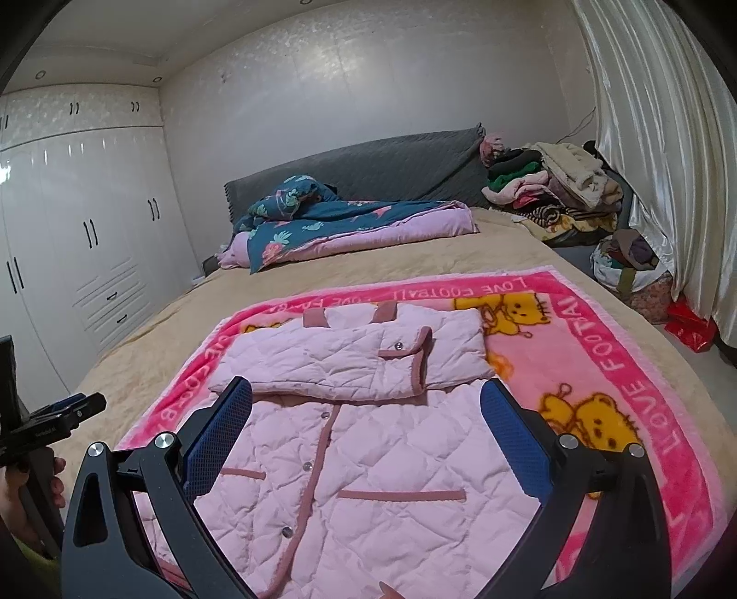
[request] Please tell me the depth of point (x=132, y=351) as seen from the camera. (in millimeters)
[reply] About 874 millimeters
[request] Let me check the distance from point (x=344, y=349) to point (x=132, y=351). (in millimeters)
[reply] About 1029 millimeters
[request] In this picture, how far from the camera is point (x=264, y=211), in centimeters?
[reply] About 163.6 centimeters
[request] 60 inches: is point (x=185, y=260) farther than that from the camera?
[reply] Yes
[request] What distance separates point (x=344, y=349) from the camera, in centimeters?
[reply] About 48.4 centimeters
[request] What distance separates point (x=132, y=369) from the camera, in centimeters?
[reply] About 73.6 centimeters
